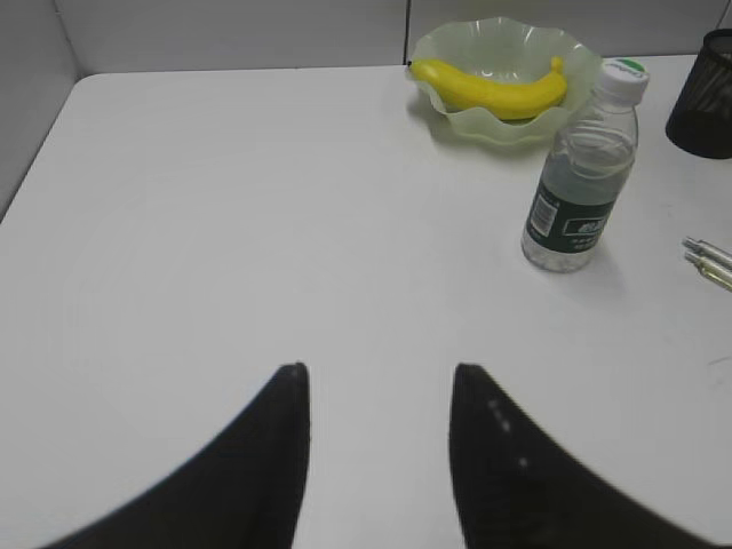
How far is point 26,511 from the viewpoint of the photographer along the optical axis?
0.336 metres

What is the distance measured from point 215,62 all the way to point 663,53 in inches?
22.33

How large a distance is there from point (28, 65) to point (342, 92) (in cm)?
32.3

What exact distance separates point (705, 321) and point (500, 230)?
17.2cm

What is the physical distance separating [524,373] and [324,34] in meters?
0.469

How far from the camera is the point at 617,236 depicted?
1.638ft

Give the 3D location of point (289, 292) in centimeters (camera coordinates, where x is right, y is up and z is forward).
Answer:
(-6.1, -3.0, 45.1)

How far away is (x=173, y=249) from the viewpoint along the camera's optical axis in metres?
0.483

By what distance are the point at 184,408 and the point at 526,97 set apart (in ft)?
1.487

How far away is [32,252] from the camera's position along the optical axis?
480mm

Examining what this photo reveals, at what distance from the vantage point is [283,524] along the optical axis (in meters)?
0.094

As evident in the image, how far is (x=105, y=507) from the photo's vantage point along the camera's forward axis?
0.338 m

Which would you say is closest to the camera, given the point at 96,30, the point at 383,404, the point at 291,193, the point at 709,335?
the point at 383,404

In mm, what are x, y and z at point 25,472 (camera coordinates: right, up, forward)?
(-211, -136, 352)

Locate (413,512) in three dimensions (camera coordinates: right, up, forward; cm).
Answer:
(2.8, -15.4, 33.6)

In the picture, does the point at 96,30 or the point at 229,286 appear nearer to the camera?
the point at 229,286

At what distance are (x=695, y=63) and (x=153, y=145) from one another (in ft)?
1.805

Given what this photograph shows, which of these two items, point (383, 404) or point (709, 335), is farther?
point (709, 335)

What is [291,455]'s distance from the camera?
0.098 metres

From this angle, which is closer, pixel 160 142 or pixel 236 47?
pixel 160 142

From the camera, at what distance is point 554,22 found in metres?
0.687

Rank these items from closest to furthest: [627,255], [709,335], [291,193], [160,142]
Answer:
[709,335] → [627,255] → [291,193] → [160,142]

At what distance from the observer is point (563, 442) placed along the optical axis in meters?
0.368
